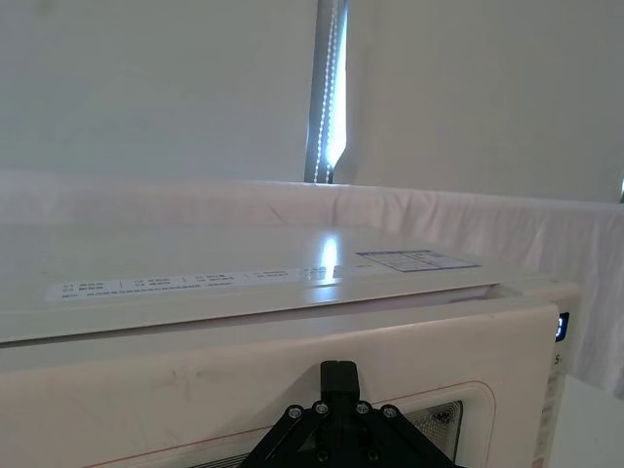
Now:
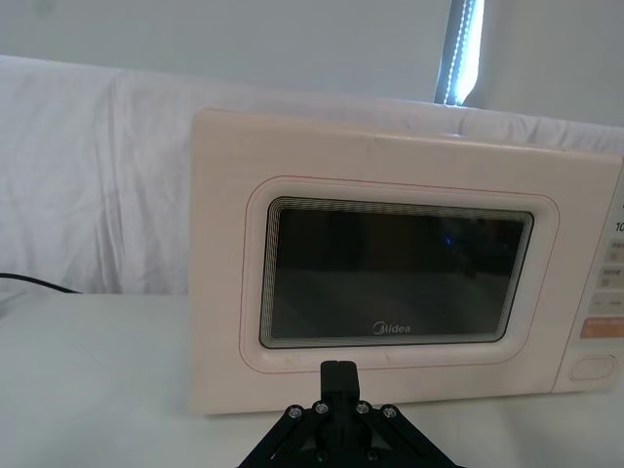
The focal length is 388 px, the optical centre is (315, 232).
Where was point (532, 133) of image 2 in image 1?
[407, 208]
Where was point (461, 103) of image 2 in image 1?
[333, 171]
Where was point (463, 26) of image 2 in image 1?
[328, 92]
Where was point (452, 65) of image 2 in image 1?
[321, 131]
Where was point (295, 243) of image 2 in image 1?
out of view
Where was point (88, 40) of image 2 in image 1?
out of view
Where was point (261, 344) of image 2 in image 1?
out of view
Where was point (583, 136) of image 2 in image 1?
[452, 206]
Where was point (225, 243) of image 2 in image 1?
out of view
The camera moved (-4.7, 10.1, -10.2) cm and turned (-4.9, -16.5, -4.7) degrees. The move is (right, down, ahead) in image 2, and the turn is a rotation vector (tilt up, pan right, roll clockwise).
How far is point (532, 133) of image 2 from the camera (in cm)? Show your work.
Same point in image 1: (407, 208)
Lens distortion: small
Corrected for the turn = (407, 208) rotated by (4.9, 16.5, 4.7) degrees = (542, 183)
Parallax in y = 183 - 133 = 50 px
Pixels from centre = 183 - 232 = -49 px
Depth = (focal length * move down - pixels from centre * move ahead) / parallax = (388 * 10.1 - (-49) * (-10.2)) / 50 = (3918.8 - 499.8) / 50 = 3419 / 50 = 68.4 cm
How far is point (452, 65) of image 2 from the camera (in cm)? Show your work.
Same point in image 1: (321, 131)
Lens distortion: small
Corrected for the turn = (321, 131) rotated by (4.9, 16.5, 4.7) degrees = (449, 94)
Parallax in y = 94 - 65 = 29 px
Pixels from centre = 94 - 232 = -138 px
Depth = (focal length * move down - pixels from centre * move ahead) / parallax = (388 * 10.1 - (-138) * (-10.2)) / 29 = (3918.8 - 1407.6) / 29 = 2511.2 / 29 = 86.6 cm
